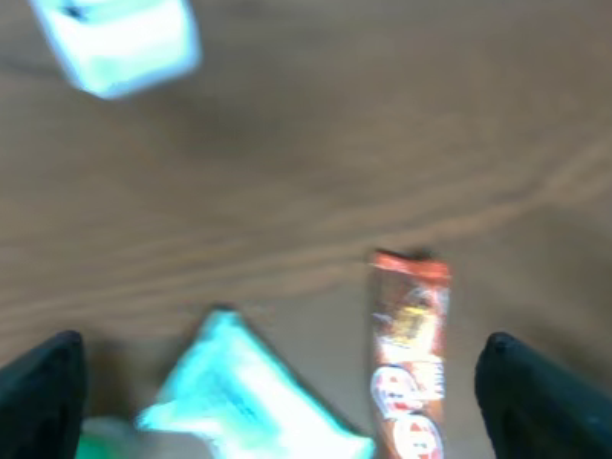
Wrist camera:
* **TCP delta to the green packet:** 3.0 cm left, 19.8 cm down, 16.0 cm forward
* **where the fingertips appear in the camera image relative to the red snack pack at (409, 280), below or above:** below
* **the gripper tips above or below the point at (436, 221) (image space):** below
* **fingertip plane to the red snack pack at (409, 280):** 23.0 cm
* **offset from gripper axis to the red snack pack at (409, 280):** 9.7 cm right, 15.5 cm down
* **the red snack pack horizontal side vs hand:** right
